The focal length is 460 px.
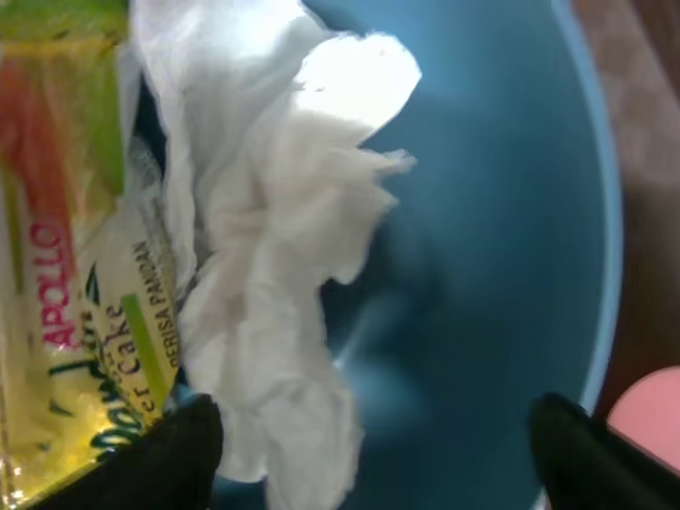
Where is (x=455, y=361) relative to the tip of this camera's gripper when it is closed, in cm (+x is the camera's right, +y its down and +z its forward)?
(2.4, -0.6, 2.3)

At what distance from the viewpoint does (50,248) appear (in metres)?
0.103

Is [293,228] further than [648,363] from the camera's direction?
No

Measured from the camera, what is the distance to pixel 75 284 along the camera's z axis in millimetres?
104

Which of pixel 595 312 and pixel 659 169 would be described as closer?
pixel 595 312

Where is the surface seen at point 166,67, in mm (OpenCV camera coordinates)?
(-36, -39, 99)

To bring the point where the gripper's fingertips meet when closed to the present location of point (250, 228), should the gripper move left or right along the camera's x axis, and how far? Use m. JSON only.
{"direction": "left", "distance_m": 0.025}

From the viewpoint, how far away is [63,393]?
0.106 meters

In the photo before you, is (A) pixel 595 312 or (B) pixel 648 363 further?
(B) pixel 648 363

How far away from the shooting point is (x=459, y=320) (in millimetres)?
120

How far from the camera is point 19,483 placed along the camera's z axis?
4.16 inches

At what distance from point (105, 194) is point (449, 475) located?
0.100m

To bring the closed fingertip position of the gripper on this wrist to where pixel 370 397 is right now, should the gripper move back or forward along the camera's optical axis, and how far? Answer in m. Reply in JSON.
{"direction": "forward", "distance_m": 0.036}

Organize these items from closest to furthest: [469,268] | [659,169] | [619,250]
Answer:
[619,250] → [469,268] → [659,169]

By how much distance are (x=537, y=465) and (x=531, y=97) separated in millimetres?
78

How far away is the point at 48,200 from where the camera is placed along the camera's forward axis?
101 mm

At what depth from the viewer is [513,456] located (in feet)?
0.321

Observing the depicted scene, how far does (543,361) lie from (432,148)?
0.061 metres

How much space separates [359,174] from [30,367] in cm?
8.3

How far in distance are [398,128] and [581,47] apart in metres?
0.050

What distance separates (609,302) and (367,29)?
88 mm

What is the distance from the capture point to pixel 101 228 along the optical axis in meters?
0.101

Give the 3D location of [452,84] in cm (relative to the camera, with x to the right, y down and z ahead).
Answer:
(2.8, -4.2, 11.1)

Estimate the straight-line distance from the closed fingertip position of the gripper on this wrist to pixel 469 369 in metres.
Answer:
0.034

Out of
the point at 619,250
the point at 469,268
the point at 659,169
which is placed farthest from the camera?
the point at 659,169

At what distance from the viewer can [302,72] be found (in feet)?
0.318

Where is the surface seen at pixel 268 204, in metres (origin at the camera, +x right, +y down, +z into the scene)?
(-0.015, -0.011, 0.099)
